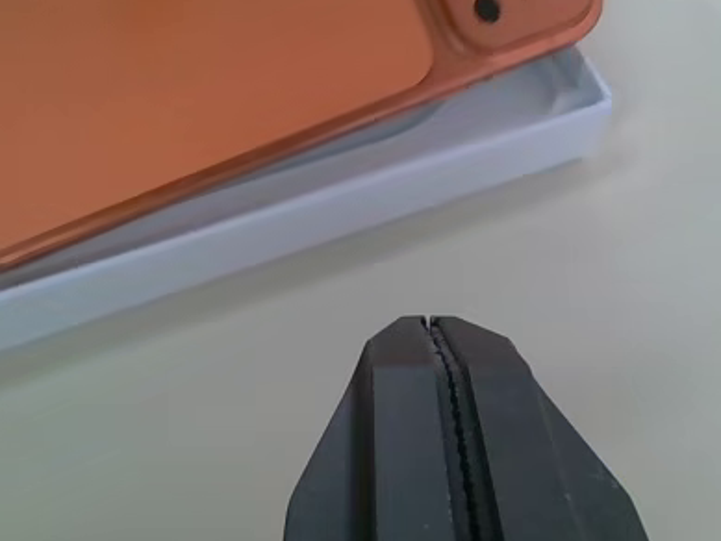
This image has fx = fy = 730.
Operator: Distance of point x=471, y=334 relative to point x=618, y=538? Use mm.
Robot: 31 mm.
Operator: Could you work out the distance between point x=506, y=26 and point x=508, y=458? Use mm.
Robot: 131 mm.
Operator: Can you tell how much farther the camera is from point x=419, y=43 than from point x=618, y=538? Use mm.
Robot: 105 mm.
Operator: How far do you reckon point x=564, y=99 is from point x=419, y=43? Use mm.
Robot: 50 mm.
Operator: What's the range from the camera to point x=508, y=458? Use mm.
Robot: 66 mm.
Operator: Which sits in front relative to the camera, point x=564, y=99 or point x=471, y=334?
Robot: Point x=471, y=334.
